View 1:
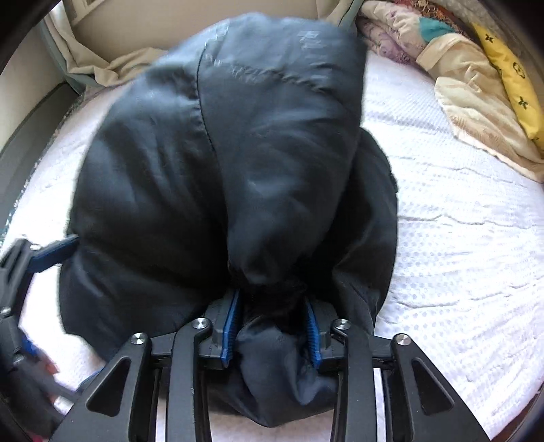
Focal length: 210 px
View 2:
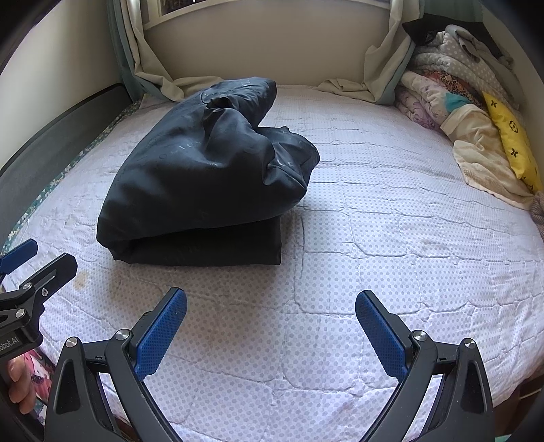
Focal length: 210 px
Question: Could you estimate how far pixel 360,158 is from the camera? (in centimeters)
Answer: The depth is 37.1 cm.

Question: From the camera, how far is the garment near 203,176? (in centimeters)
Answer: 15.1 cm from the camera.

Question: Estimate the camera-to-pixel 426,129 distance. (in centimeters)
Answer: That's 49.6 cm.

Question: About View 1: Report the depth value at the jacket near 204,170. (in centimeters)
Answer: The depth is 8.9 cm.

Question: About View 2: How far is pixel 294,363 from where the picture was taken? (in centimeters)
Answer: Approximately 16.5 cm.

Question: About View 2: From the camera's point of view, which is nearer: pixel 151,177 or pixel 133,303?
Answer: Pixel 151,177 is the nearer one.

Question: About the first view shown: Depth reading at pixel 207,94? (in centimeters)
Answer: Maybe 8.3 cm.

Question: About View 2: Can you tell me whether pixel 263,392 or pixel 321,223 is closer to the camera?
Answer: Pixel 263,392 is in front.

